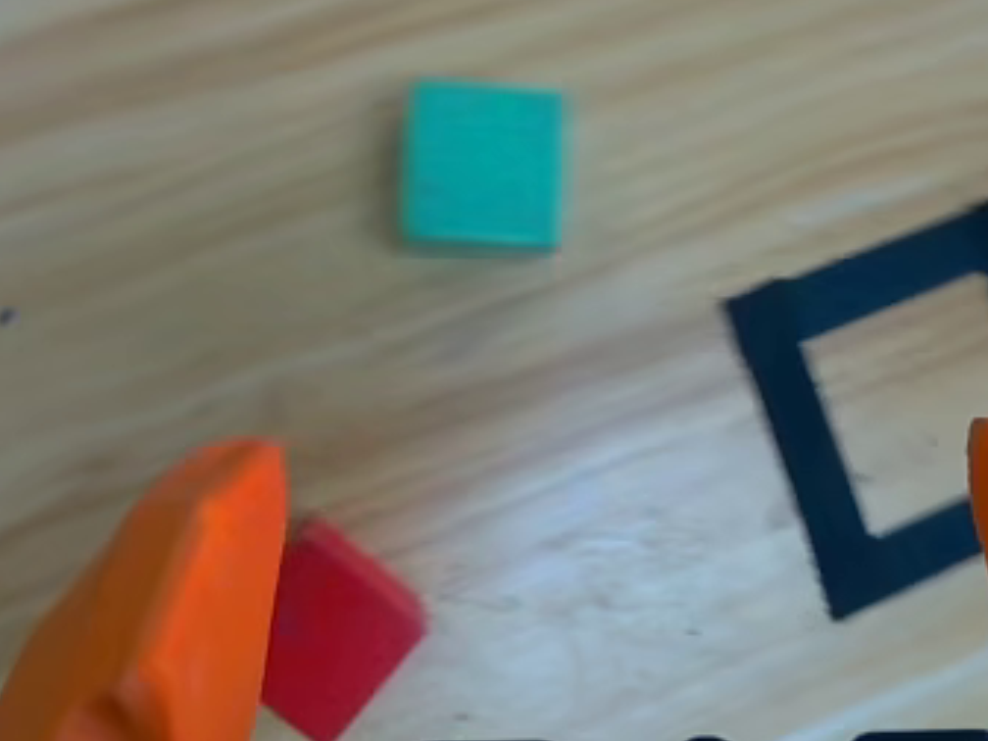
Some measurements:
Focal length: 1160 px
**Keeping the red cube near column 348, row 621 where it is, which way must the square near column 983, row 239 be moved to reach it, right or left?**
Left.

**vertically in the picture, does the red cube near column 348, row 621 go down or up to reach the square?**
Up.

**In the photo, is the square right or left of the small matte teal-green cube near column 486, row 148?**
Right.

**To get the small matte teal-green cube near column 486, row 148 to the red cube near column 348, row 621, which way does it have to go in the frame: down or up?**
Down.

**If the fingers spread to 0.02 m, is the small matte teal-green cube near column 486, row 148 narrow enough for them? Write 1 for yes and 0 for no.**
0

